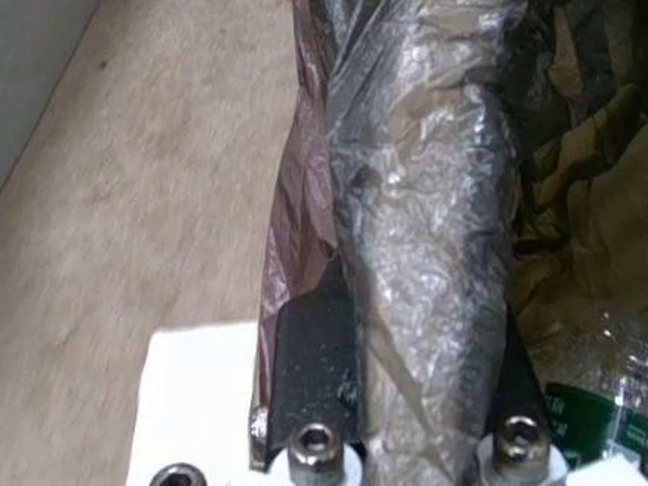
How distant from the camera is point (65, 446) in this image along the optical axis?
0.596 metres

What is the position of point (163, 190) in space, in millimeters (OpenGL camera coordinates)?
(-172, 42, -774)

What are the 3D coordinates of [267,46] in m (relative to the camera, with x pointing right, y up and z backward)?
(-0.071, 0.185, -0.906)

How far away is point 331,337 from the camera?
12.2 cm

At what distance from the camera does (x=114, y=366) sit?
0.639m

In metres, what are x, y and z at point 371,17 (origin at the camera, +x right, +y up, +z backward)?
(0.008, 0.029, -0.123)

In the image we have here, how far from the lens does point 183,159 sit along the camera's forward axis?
0.800 meters

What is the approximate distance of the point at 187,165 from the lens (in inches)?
31.32

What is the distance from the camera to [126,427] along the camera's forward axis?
1.964 feet

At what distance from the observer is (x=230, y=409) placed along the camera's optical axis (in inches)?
23.38

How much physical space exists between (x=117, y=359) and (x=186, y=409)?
0.087 m

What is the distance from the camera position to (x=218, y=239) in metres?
0.723

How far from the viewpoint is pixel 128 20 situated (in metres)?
0.989

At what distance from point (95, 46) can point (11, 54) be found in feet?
0.540
